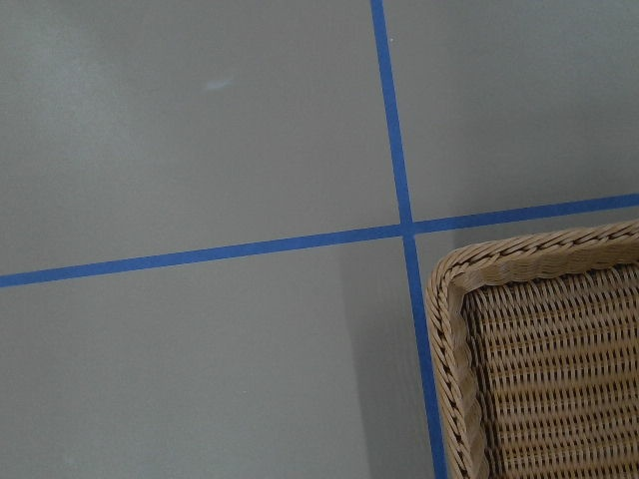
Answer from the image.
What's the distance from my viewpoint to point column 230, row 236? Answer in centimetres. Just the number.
39.5
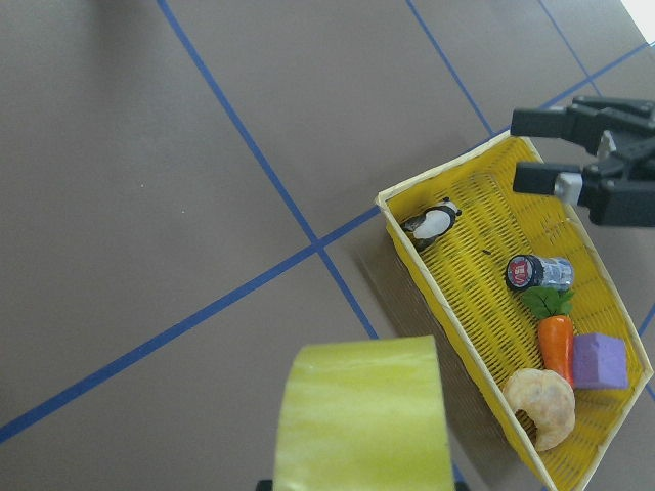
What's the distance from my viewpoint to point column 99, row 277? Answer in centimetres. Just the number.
41.2
